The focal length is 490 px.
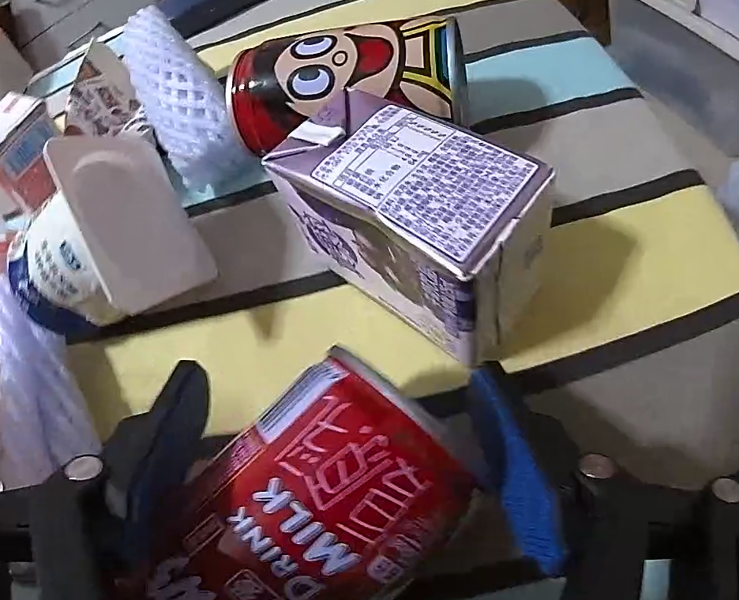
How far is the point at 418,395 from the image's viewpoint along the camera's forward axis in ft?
0.448

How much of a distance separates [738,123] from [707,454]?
82.5 centimetres

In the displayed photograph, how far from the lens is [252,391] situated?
0.149m

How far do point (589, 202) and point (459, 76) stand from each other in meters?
0.062

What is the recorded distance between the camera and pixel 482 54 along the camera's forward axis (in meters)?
0.206

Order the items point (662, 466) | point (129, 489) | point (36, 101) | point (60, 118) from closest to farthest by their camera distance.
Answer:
point (129, 489) → point (662, 466) → point (36, 101) → point (60, 118)

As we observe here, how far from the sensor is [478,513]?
11.6 cm

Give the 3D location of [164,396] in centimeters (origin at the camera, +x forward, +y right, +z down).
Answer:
(9.4, -4.2, 2.1)

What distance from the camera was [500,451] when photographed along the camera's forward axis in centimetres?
9.6

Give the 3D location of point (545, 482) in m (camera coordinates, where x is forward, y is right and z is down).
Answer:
(0.076, 0.030, 0.032)

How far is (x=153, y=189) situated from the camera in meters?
0.153

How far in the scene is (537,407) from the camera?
0.126 meters

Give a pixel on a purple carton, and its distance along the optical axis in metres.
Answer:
[417,216], 0.102 metres

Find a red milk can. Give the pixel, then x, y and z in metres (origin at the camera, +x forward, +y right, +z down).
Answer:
[314, 540], at (0.083, -0.010, 0.046)

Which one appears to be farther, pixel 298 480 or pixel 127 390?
pixel 127 390

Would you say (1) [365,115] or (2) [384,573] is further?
(1) [365,115]

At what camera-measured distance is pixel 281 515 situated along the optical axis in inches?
3.35

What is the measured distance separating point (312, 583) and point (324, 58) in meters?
0.152
